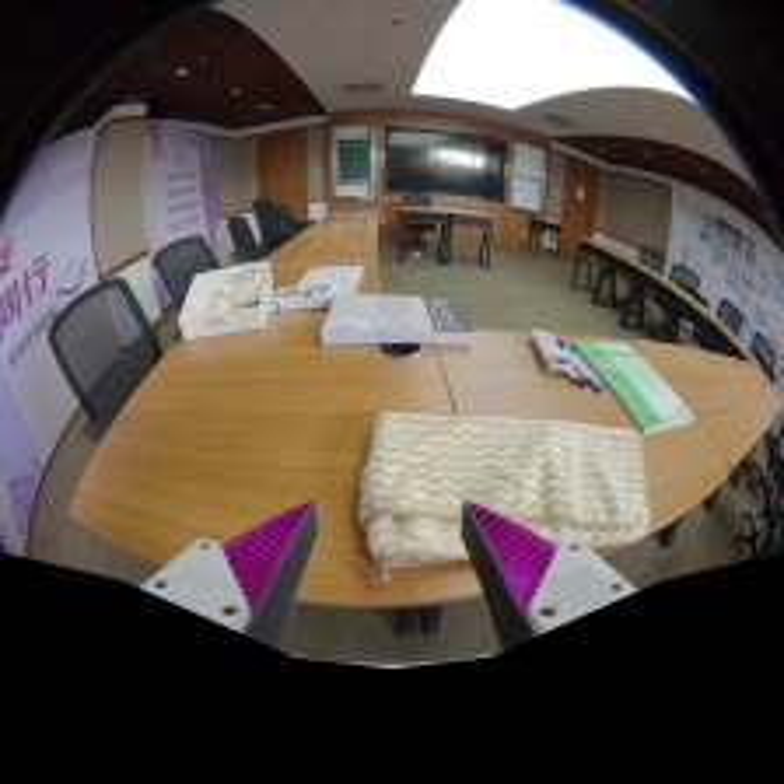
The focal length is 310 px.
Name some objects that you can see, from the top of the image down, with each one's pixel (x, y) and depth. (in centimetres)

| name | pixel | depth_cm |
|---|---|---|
| wooden door | [281, 155] | 411.0 |
| black flat screen | [432, 162] | 436.7 |
| wooden door | [579, 215] | 494.0 |
| black mesh chair | [285, 215] | 280.6 |
| black desk | [449, 218] | 350.3 |
| black desk | [540, 225] | 495.9 |
| black mesh chair | [271, 232] | 224.3 |
| black mesh chair | [246, 246] | 172.1 |
| black mesh chair | [176, 267] | 112.1 |
| white open box | [197, 320] | 58.5 |
| green book | [642, 390] | 45.3 |
| striped folded cloth | [561, 481] | 27.9 |

